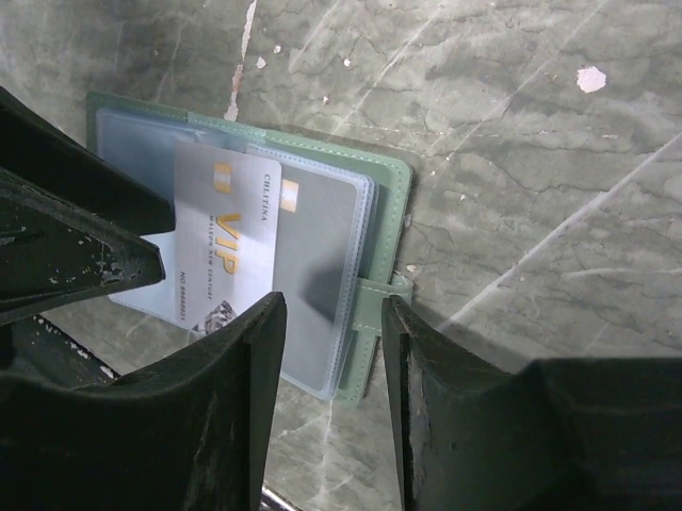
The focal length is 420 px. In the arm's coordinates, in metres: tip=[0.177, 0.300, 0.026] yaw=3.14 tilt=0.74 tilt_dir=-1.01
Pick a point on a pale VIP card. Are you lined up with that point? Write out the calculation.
Pale VIP card: pixel (228, 191)
Spot straight below the gripper: (344, 296)
Offset right in the image ≈ -0.051 m
Offset up in the image ≈ 0.035 m
Image right, in the arm's axes = (cos(yaw), sin(yaw)) = (cos(3.14), sin(3.14)) = (-1.000, 0.002)
Image up, in the arm's axes = (-sin(yaw), cos(yaw)) = (-0.002, -1.000)
Move = offset right · image right + offset up · image up = -0.051 · (-1.000, 0.002) + 0.035 · (-0.002, -1.000) = (0.051, -0.035) m
New position = tip + move = (0.177, 0.300) + (0.051, -0.035) = (0.228, 0.265) m
Length of the move = √(0.051² + (-0.035)²) = 0.062 m
Lined up (within 0.02 m)? 0.062 ≥ 0.02, so no
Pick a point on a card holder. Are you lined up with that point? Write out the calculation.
Card holder: pixel (389, 172)
Spot straight below the gripper: (344, 296)
Offset right in the image ≈ 0.012 m
Offset up in the image ≈ 0.044 m
Image right, in the arm's axes = (cos(yaw), sin(yaw)) = (cos(3.14), sin(3.14)) = (-1.000, 0.002)
Image up, in the arm's axes = (-sin(yaw), cos(yaw)) = (-0.002, -1.000)
Move = offset right · image right + offset up · image up = 0.012 · (-1.000, 0.002) + 0.044 · (-0.002, -1.000) = (-0.012, -0.044) m
New position = tip + move = (0.177, 0.300) + (-0.012, -0.044) = (0.165, 0.256) m
Length of the move = √((-0.012)² + (-0.044)²) = 0.046 m
Lined up (within 0.02 m)? 0.046 ≥ 0.02, so no
